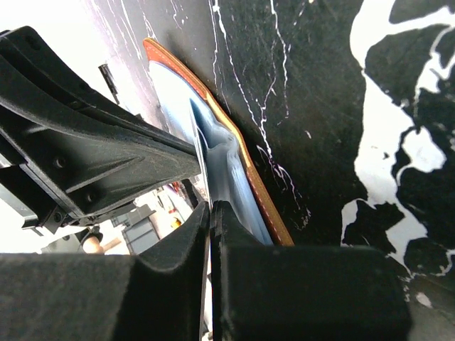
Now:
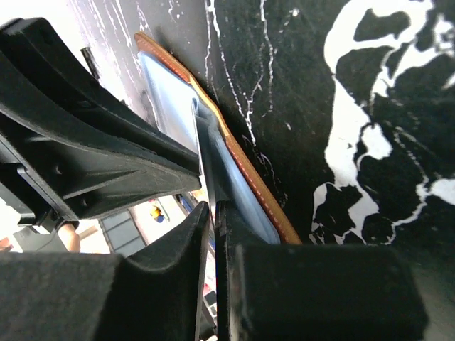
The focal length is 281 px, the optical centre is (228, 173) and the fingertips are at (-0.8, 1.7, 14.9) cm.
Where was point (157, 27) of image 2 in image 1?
[165, 35]
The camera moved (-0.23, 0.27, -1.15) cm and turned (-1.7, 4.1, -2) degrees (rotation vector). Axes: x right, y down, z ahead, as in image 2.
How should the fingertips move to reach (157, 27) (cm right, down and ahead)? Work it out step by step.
In image 1: (165, 35)
Lens distortion: small
Without the rotation = (165, 35) rotated by (1.7, -4.1, 2) degrees = (148, 19)
Disparity in x = 148 − 157 = -9 px, too small to triangulate
Estimated depth ≈ 14.9 cm
Right of the camera = (x − centre x) × depth ÷ focal length = (157 − 228) × 14.9 ÷ 281 = -3.8 cm
Down from the camera = (y − centre y) × depth ÷ focal length = (27 − 173) × 14.9 ÷ 281 = -7.7 cm
From the fingertips = (right, down, depth) − fingertips = (-3.8, -7.7, 14.9) − (-0.8, 1.7, 14.9) = (-3.0, -9.4, 0.0) cm
Between the fingers? no
